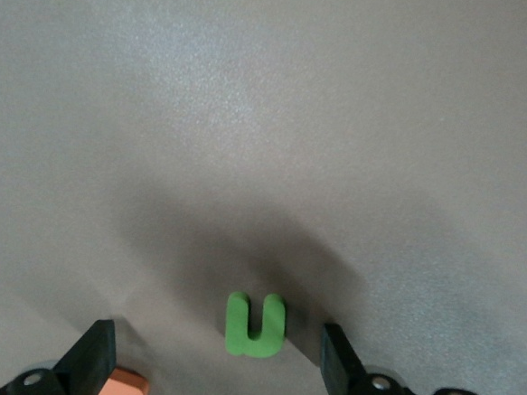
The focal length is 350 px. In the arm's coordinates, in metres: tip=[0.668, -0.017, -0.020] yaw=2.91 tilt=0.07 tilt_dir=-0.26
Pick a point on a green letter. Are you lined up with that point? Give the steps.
Green letter: pixel (256, 347)
Where the gripper would land: (218, 339)
Offset right in the picture ~ 0.019 m
Offset up in the picture ~ 0.008 m, after correcting for the viewing angle (in raw pixels, the point is below the landing spot)
Picture right, in the arm's axes = (cos(yaw), sin(yaw)) = (cos(2.91), sin(2.91)) = (-0.973, 0.230)
Picture up, in the arm's axes = (-sin(yaw), cos(yaw)) = (-0.230, -0.973)
Move = offset right * picture right + offset up * picture up = 0.019 * (-0.973, 0.230) + 0.008 * (-0.230, -0.973) = (-0.020, -0.003) m
New position = tip + move = (0.668, -0.017) + (-0.020, -0.003) = (0.648, -0.020) m
Length of the move = sqrt((-0.020)**2 + (-0.003)**2) = 0.02022 m
Lined up (within 0.02 m)? 0.02022 >= 0.02, so no
